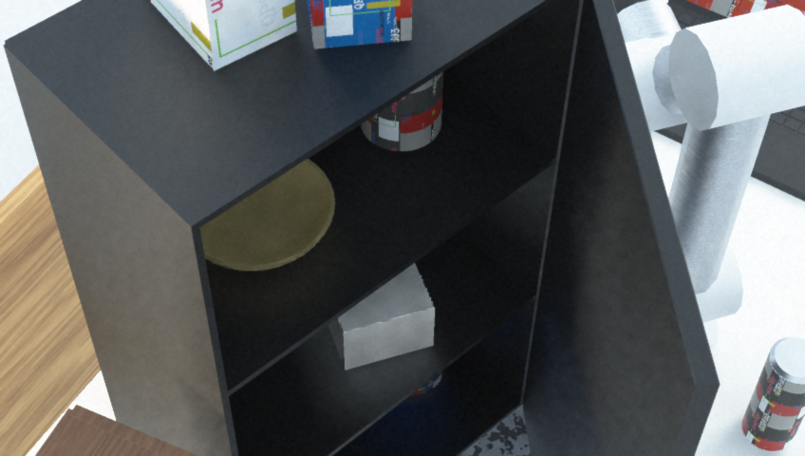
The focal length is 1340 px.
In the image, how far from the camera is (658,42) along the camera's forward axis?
1.208 metres

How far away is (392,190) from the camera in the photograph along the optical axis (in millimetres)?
1052

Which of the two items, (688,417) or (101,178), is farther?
(101,178)

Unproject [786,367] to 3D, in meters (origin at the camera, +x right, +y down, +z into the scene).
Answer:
(0.358, 0.130, 1.246)

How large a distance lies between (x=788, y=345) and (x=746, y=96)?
1.000 feet

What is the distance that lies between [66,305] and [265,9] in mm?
800

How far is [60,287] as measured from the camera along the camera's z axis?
1.533m

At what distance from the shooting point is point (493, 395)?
54.04 inches

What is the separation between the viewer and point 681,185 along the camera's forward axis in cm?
120.0

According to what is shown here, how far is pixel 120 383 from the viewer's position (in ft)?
3.781

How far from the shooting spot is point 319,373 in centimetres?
116.5

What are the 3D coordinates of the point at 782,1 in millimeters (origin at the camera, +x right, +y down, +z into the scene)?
(478, -285, 1679)

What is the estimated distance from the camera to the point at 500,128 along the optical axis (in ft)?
3.594

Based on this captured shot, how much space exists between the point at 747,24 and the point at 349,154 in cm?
33.7

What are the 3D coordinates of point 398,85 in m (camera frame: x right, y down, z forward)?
(-0.003, -0.092, 0.861)

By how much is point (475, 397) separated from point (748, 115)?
0.441m

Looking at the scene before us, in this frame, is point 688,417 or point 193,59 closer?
point 688,417

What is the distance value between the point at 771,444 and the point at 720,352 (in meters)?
0.126

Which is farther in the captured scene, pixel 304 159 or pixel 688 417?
pixel 304 159

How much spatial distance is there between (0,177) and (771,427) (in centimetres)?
162.8

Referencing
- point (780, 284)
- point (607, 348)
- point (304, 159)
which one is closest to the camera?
point (304, 159)

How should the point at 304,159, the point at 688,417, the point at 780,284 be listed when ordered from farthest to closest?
the point at 780,284, the point at 304,159, the point at 688,417

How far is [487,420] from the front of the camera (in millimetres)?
1354
